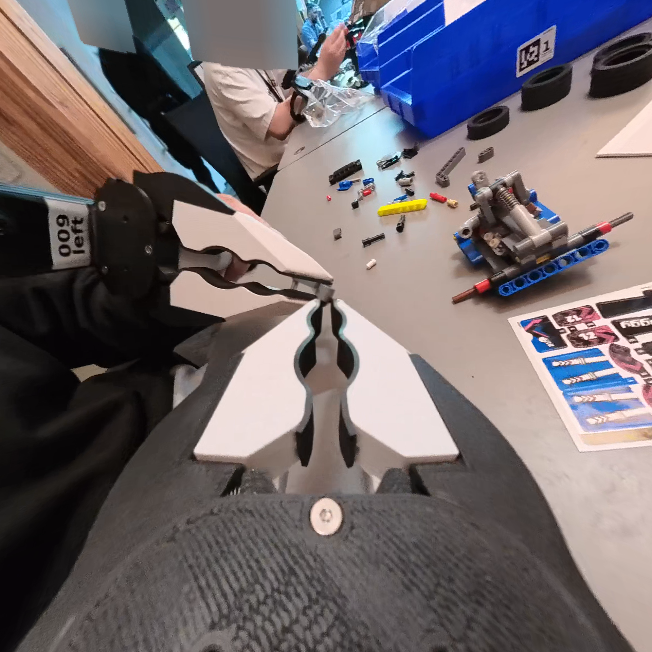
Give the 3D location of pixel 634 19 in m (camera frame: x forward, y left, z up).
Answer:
(0.310, -0.349, 0.347)

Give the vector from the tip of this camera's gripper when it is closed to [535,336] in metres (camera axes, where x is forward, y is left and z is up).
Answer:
(0.005, -0.121, -0.020)

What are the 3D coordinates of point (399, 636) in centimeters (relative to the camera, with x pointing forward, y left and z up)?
(3.8, -1.0, -4.3)

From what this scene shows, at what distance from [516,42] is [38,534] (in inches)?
25.54

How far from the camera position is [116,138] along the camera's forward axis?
2.233ft

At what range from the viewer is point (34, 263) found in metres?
0.143

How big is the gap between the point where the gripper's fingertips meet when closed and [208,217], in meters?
0.082

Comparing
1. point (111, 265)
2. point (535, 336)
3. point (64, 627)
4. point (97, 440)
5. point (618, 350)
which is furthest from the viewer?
point (97, 440)

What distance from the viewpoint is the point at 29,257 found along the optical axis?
140mm

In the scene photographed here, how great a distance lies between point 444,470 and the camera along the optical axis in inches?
2.40

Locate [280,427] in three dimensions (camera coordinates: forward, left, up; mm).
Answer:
(70, 12, -26)

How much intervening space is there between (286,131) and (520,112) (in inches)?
36.12

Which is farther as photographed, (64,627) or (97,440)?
(97,440)

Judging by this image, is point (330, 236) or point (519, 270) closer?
point (519, 270)

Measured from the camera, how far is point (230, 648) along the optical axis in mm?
37

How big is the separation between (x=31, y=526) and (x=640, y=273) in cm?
42.3

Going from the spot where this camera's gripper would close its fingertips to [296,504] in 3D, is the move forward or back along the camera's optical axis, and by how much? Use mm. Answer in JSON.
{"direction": "back", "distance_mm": 101}

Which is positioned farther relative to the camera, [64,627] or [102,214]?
[102,214]

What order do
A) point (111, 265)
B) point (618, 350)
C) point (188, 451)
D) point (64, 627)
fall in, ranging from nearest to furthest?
point (64, 627)
point (188, 451)
point (618, 350)
point (111, 265)

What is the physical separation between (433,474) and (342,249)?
0.283 meters

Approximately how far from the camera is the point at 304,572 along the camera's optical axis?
0.141 feet

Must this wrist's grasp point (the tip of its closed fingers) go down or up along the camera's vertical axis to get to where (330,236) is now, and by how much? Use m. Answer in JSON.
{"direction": "up", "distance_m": 0.099}

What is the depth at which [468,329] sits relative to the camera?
179mm

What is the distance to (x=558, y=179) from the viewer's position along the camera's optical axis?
0.225m

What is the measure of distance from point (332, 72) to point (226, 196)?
1.135 m

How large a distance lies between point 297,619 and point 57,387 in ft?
1.119

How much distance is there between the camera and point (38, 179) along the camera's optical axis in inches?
86.96
